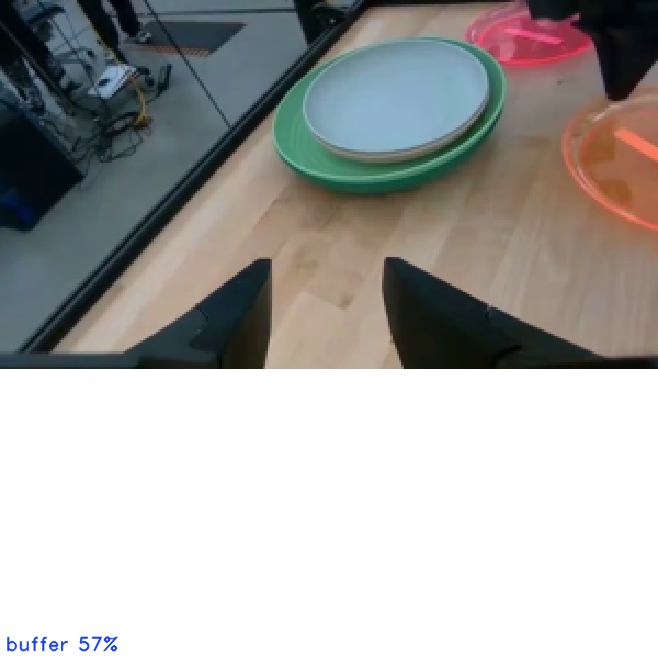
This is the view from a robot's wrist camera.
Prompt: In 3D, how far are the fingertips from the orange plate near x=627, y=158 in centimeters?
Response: 38

